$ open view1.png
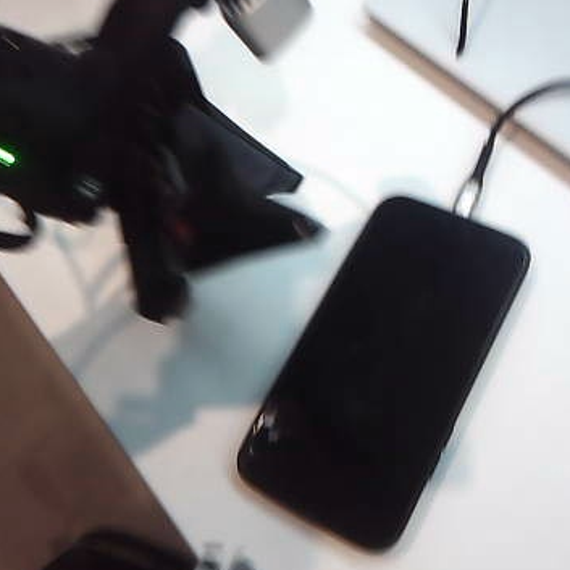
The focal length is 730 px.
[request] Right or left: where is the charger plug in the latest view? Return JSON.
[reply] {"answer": "right"}
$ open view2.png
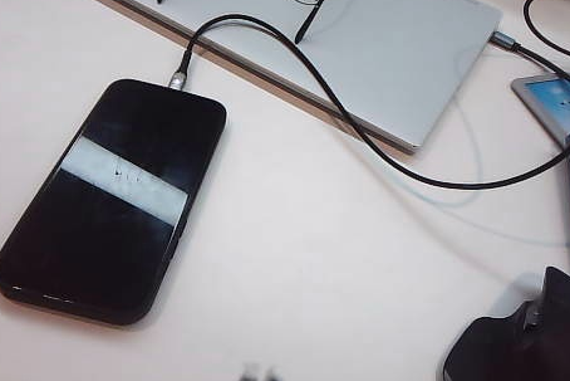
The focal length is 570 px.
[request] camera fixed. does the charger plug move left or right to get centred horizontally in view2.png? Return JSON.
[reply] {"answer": "right"}
